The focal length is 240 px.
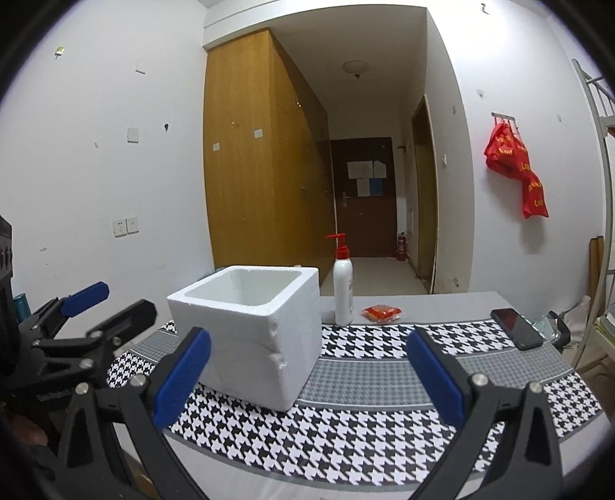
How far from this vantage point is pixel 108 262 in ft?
2.86

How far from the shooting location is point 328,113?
3.50 m

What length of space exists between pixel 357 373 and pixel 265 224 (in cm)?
136.4

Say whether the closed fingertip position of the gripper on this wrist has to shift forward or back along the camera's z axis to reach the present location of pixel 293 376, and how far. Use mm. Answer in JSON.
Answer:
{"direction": "forward", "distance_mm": 156}

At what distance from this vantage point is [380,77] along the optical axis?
2126mm

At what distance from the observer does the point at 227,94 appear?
138.8 cm

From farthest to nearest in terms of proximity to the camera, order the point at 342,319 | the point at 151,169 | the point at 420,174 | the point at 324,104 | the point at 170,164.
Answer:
the point at 324,104
the point at 420,174
the point at 170,164
the point at 151,169
the point at 342,319

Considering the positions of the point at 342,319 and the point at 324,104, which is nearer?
the point at 342,319

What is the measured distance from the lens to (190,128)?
1.37 meters

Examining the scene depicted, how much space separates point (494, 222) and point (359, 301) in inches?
45.50

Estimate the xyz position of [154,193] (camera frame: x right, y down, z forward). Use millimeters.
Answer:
(-924, -411, 1157)

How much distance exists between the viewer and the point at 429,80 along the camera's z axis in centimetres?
136.0

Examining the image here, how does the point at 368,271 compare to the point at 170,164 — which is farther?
the point at 368,271

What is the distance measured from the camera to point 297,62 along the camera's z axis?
1.82 metres

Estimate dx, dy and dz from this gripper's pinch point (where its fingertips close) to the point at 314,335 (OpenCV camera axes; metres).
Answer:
(0.010, 0.085, 0.246)

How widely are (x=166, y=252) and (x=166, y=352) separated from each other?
3.523 ft

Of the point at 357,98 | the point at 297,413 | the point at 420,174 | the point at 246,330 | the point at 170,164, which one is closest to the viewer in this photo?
the point at 246,330

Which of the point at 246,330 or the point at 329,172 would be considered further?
the point at 329,172

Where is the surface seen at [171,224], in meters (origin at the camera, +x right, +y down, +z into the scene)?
(-0.874, -0.240, 1.315)

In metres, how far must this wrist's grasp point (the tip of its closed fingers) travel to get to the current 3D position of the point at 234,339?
0.17

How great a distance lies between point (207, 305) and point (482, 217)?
4.820ft

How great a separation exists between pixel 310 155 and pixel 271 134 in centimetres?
108.0

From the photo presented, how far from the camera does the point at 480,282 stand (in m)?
1.20

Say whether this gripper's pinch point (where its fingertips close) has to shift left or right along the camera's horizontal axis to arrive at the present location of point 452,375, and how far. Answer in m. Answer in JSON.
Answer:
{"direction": "right", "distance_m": 0.053}

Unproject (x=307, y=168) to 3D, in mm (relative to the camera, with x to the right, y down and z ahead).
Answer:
(-9, -958, 2293)

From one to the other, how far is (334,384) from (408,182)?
348.0 cm

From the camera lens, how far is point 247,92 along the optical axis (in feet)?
4.43
